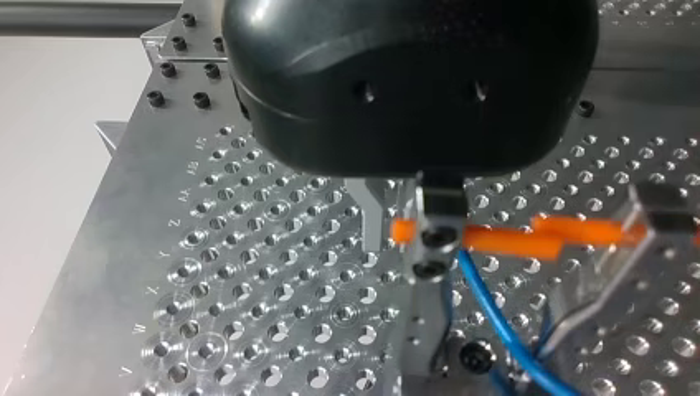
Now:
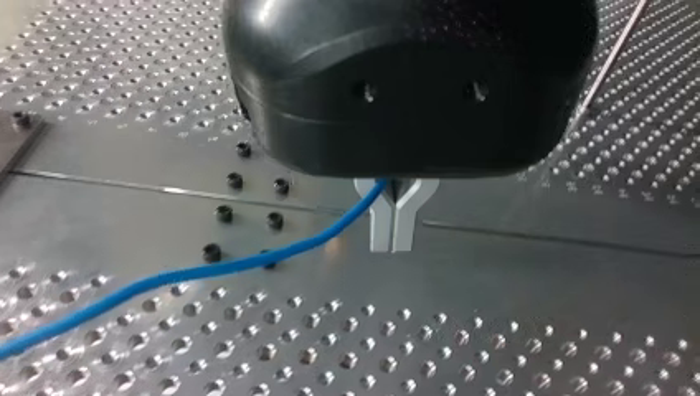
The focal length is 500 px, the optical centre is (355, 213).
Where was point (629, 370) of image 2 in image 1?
out of view
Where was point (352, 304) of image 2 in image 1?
[674, 138]
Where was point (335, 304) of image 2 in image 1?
[658, 139]
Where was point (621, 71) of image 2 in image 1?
out of view
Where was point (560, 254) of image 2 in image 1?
out of view
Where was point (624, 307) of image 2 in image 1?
out of view
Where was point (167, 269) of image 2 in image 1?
hidden
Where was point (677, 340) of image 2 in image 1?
out of view
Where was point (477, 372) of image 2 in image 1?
out of view
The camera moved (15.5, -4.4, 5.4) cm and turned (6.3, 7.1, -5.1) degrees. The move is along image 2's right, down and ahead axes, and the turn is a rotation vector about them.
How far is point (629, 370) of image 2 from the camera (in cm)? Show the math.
Same point in image 1: out of view, so can't triangulate
Depth ≈ 26.8 cm
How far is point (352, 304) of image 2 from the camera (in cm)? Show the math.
Same point in image 1: (674, 138)
Lens distortion: small
Without the rotation = (674, 138) rotated by (-6.3, -7.1, 5.1) degrees = (594, 220)
Parallax in x = 594 - 352 = 242 px
Pixels from centre = 594 - 355 = 239 px
Depth = (focal length × move right - pixels from centre × move ahead) / parallax = (500 × 15.5 - 239 × 5.4) / 242 = (7750 - 1290.6) / 242 = 6459.4 / 242 = 26.7 cm
